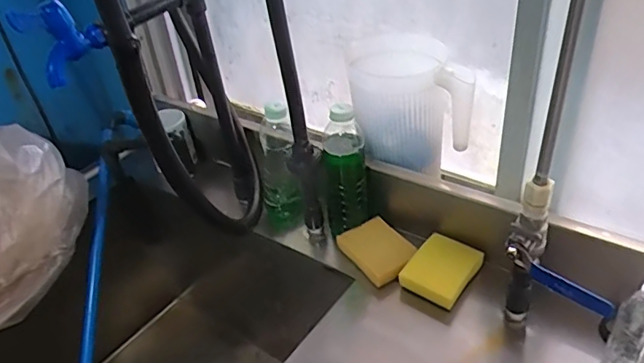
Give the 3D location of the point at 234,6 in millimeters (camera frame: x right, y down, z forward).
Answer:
(-166, -333, 991)

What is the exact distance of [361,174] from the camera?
0.744 meters

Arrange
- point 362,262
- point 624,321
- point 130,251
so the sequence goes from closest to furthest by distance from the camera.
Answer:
point 624,321, point 362,262, point 130,251

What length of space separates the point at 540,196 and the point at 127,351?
0.943 m

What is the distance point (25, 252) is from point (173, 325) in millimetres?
432

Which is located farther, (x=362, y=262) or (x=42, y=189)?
(x=42, y=189)

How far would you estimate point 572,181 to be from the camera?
0.697m

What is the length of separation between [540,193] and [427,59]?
0.312 m

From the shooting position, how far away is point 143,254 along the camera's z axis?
1.133m

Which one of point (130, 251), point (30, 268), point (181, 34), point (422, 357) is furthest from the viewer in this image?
point (130, 251)

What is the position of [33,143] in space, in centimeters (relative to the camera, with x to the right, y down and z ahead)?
(-48.2, -6.4, 87.1)

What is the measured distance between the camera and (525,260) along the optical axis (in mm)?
546

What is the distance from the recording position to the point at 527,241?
1.814 feet

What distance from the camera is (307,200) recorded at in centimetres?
78.2

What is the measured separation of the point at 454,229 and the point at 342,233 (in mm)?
165

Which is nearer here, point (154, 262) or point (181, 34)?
point (181, 34)

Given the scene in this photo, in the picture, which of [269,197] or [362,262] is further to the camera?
[269,197]

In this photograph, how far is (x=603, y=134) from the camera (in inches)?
25.53

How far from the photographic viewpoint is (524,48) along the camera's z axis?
0.624 meters

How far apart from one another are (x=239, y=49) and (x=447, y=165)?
1.644ft

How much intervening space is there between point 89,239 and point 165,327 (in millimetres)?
311

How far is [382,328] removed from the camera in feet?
2.276

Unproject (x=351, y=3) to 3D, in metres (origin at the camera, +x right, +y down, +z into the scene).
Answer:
(0.045, -0.274, 0.801)
